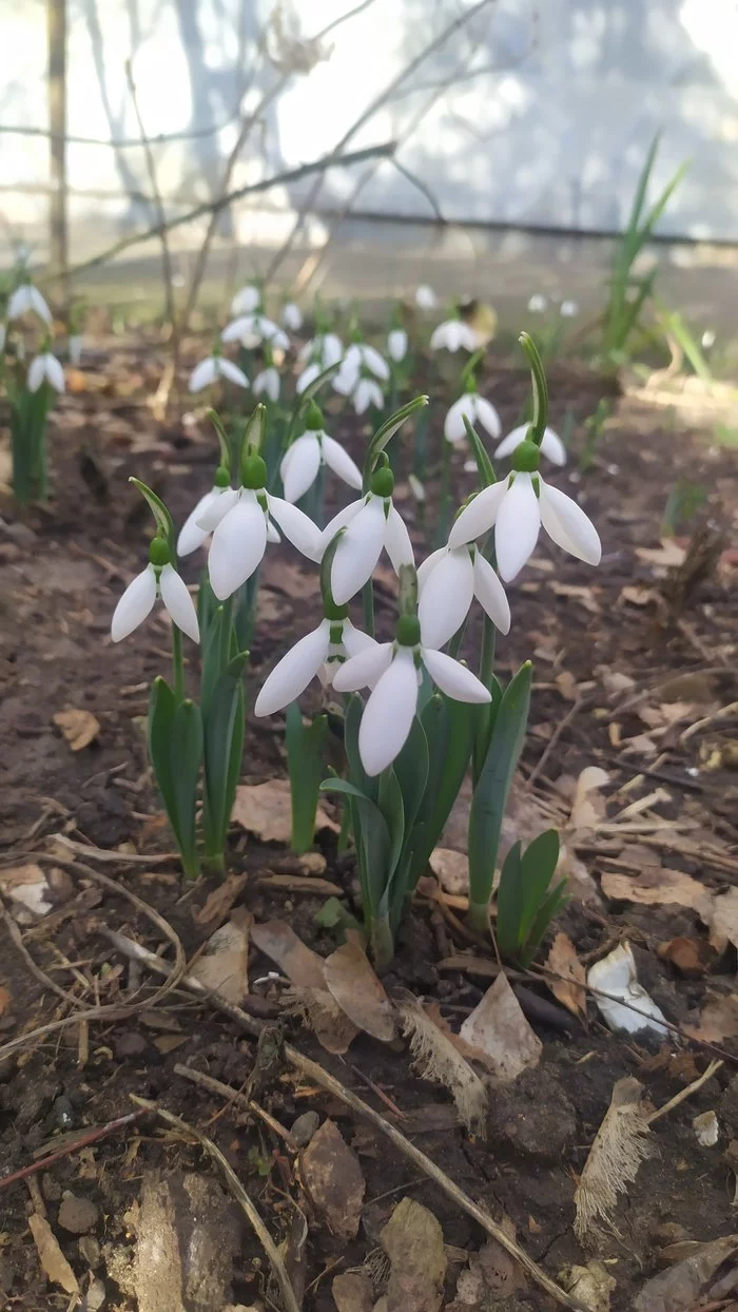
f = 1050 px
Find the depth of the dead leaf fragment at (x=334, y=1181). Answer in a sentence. The camera sees the dead leaf fragment at (x=334, y=1181) at a depth of 22.0 cm.
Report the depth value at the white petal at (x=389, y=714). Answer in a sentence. The z-distance from the camera to the white petal at (x=389, y=714) is 18.7 cm.
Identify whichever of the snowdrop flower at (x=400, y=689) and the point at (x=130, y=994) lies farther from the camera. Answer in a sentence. Ranking the snowdrop flower at (x=400, y=689) and the point at (x=130, y=994) by depth, the farther comes out as the point at (x=130, y=994).
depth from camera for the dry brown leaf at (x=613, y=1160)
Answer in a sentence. The z-distance from the camera to the dry brown leaf at (x=613, y=1160) is 22.8 cm.
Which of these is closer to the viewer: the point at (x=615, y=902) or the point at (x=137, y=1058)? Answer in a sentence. In the comparison between the point at (x=615, y=902) and the point at (x=137, y=1058), the closer to the camera is the point at (x=137, y=1058).
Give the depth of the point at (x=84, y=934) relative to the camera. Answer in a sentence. Looking through the camera, the point at (x=84, y=934) is about 27.3 cm away.
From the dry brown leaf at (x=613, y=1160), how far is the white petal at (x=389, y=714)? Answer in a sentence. distance from the dry brown leaf at (x=613, y=1160) to the white petal at (x=389, y=714) is roughly 11.8 cm
